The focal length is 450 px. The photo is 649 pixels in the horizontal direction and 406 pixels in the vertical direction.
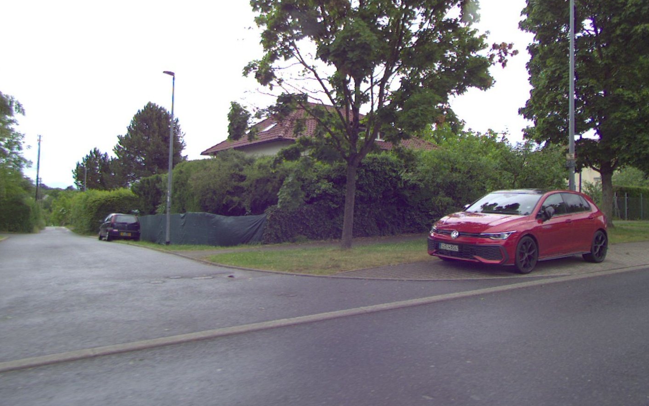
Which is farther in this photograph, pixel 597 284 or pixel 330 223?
pixel 330 223

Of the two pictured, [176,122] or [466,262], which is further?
[176,122]

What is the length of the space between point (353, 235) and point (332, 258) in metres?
4.65

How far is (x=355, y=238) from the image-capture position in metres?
14.3

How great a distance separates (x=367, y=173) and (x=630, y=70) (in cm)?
1280

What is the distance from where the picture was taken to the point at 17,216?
1343 inches

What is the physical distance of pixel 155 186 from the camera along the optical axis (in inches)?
1029

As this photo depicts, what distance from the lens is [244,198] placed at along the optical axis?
51.0 ft

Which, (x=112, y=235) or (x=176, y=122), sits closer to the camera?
(x=112, y=235)

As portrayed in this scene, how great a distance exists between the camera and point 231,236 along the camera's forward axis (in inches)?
606

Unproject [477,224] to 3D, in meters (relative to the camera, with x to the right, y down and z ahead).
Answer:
(2.67, 0.35, 8.30)

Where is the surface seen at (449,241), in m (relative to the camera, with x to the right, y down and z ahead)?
(2.23, 0.67, 8.50)

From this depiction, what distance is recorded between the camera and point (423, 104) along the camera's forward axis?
8.64m

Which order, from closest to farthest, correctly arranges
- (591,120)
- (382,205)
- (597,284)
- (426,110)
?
1. (597,284)
2. (426,110)
3. (382,205)
4. (591,120)

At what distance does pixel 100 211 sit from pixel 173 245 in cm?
2269

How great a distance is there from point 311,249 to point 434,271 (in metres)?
3.71

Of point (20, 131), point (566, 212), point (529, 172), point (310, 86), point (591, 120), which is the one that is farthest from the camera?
point (20, 131)

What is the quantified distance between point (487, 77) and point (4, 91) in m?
15.0

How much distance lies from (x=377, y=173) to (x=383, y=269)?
28.1 ft

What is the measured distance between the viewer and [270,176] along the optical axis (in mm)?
15326

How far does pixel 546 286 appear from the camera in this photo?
23.5ft

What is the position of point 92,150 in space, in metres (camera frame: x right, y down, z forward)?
(-28.76, -6.18, 53.78)

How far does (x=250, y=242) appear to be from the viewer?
14.2m
